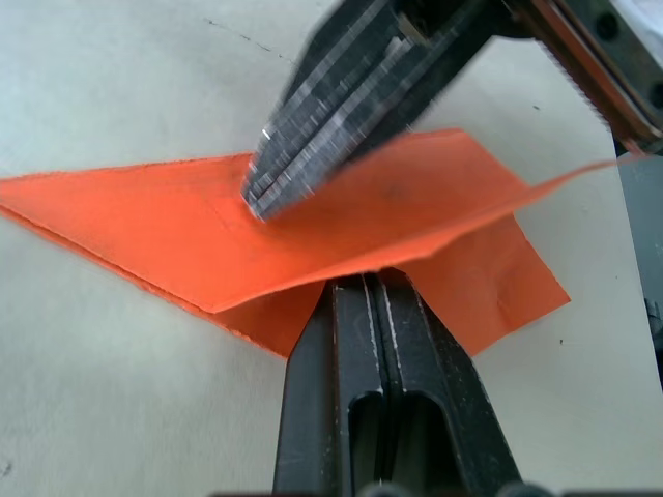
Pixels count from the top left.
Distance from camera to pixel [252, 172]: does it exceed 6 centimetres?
yes

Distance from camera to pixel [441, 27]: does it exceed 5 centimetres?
yes

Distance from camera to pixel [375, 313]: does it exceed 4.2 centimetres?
yes

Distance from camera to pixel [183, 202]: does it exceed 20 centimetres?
no

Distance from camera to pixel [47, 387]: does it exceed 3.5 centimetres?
yes

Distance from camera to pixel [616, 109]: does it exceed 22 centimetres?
no

